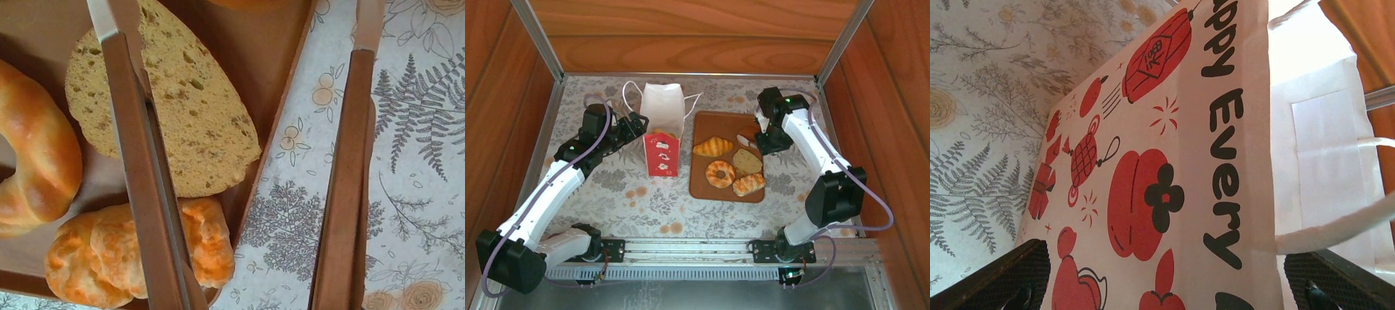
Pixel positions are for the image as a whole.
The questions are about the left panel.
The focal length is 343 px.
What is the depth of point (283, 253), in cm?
26.1
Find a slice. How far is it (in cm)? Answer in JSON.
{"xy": [189, 119], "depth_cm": 18.8}
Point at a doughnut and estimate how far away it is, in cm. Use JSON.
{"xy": [22, 155], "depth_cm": 18.6}
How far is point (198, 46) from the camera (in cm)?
17.3
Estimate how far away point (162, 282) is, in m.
0.072
